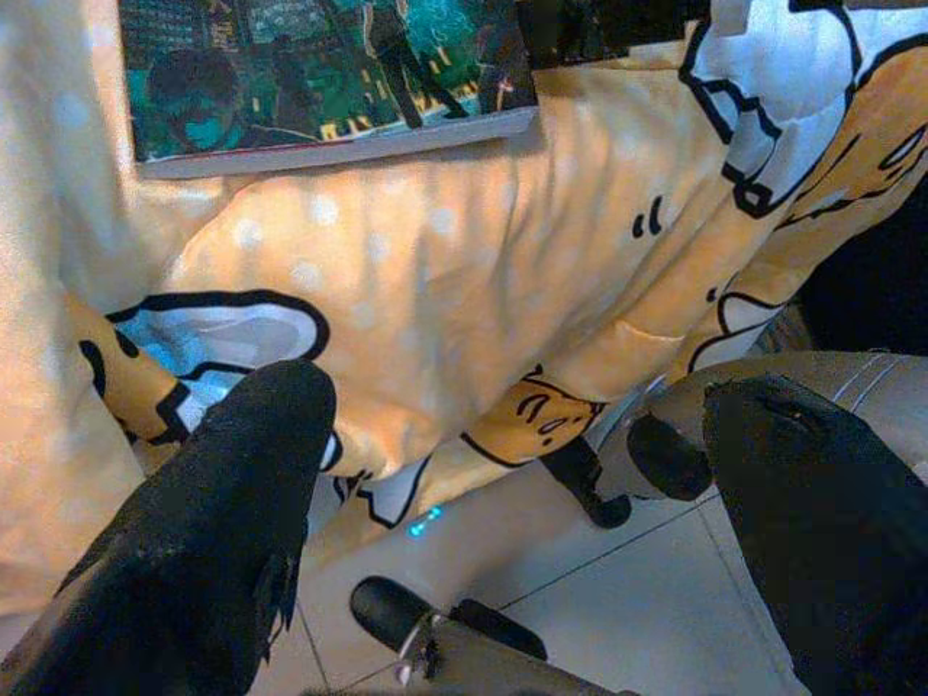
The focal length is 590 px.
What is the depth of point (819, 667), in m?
0.068
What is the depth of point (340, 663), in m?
0.703
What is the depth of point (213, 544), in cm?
6.0
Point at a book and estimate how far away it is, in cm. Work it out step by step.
Position in the image: (247, 86)
Endpoints: (128, 89), (532, 89)
Apparent span = 532 - 128 = 404 px
Actual span ~ 14.0 cm
Depth = focal length * actual span / apparent span = 590 * 14.0 / 404 = 20.4 cm
